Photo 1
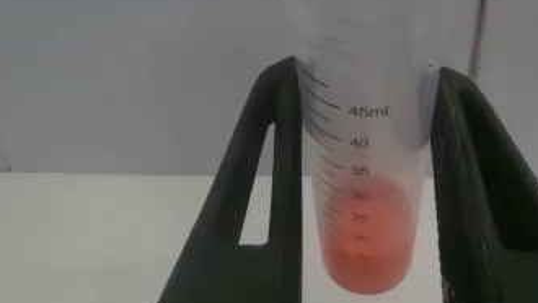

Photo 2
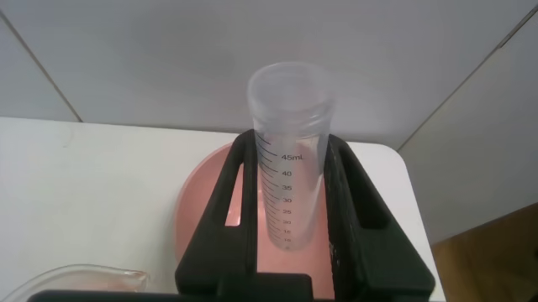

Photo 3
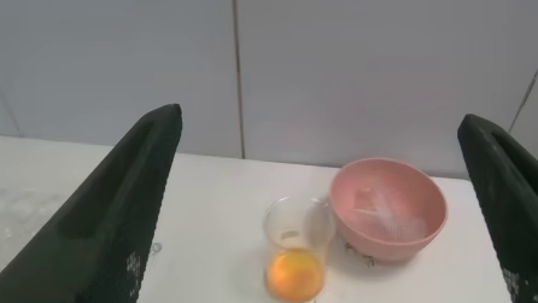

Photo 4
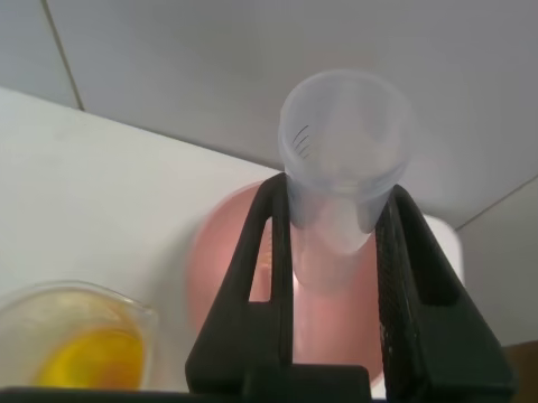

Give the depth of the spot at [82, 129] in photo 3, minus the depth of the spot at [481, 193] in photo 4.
342 mm.

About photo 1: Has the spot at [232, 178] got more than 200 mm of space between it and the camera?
Nope.

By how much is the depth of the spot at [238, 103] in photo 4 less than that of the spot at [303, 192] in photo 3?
307 mm.

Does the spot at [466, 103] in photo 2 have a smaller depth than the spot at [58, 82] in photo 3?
Yep.

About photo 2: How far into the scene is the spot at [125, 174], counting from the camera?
283 mm.

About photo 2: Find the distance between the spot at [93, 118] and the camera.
302 mm.

